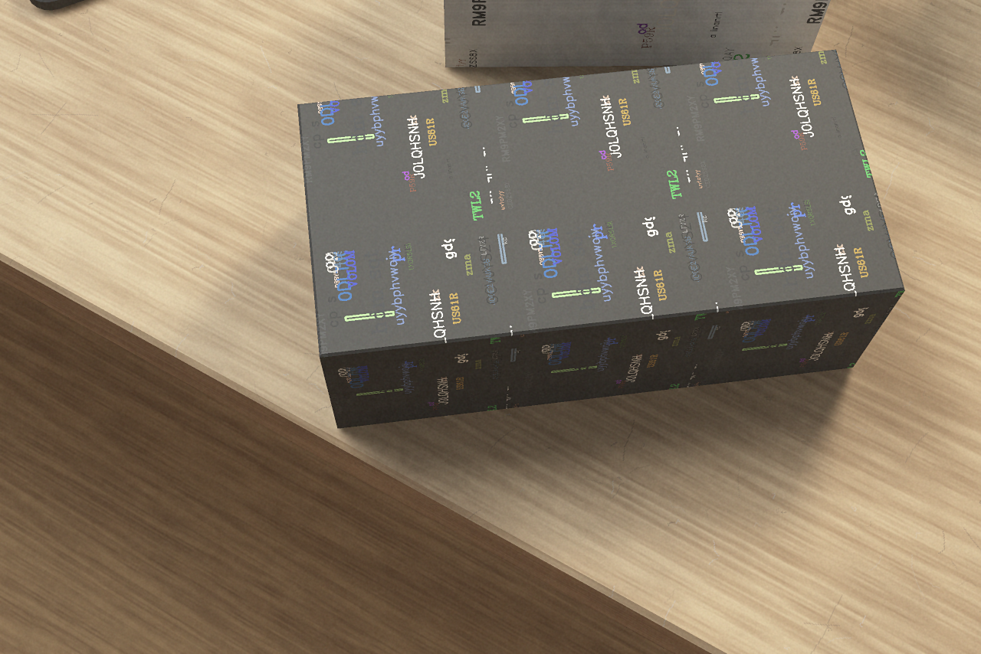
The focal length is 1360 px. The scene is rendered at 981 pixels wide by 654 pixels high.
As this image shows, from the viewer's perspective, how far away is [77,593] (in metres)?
1.089

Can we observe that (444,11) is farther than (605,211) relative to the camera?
Yes

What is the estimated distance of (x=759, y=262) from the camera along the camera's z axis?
42.5 cm

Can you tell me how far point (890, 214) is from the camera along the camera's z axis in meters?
0.507

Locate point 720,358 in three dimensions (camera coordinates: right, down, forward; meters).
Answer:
(0.077, 0.011, 0.455)

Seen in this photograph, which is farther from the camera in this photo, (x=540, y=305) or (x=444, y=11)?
(x=444, y=11)

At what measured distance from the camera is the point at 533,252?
42.5 centimetres

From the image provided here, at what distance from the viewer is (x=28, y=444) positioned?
1.140 m

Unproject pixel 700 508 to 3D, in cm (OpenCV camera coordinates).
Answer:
(7.1, 6.1, 45.9)

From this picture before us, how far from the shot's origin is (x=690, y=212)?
43.2cm

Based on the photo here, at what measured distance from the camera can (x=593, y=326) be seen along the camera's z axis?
1.366 feet

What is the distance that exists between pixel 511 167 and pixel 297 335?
0.339ft

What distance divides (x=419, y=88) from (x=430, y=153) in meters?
0.094

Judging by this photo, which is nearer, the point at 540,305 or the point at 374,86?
the point at 540,305

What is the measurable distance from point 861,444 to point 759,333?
6.4 cm

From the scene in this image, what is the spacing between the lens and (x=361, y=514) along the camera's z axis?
1120 mm

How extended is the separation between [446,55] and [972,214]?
20.8cm
